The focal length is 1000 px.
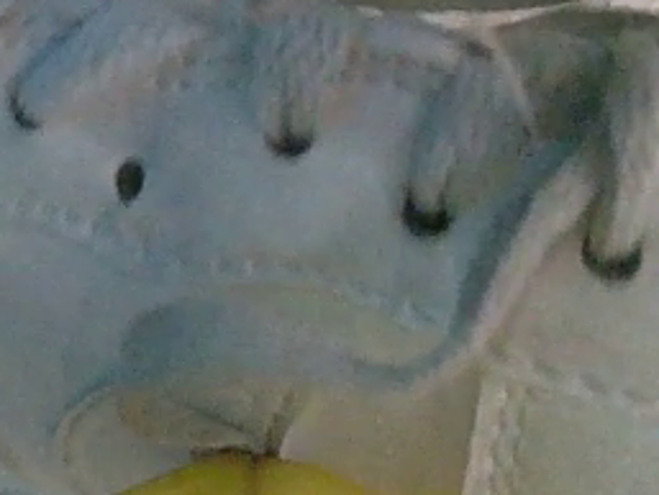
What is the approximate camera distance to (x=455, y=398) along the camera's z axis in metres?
0.081

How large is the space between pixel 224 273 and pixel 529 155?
27mm

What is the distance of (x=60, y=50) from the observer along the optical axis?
89mm

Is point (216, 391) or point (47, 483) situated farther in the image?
point (47, 483)

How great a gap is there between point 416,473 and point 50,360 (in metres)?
0.036

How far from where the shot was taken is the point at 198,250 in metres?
0.086

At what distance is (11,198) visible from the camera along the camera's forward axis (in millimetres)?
91

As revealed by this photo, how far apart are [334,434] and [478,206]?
2.3 centimetres

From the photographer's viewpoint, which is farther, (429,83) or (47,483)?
(47,483)

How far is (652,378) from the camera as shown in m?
0.077

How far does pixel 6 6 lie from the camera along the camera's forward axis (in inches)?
3.59

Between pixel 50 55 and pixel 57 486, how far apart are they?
0.046 metres

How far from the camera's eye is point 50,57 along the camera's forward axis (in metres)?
0.089

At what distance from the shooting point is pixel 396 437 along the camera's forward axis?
8.4 cm

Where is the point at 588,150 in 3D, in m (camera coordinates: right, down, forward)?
(0.019, -0.007, 0.074)

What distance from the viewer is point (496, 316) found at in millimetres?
77

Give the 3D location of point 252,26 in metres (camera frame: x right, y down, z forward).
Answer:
(-0.007, -0.019, 0.086)

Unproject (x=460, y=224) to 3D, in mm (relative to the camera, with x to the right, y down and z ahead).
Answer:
(10, -2, 79)

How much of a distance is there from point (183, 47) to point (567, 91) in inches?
1.30
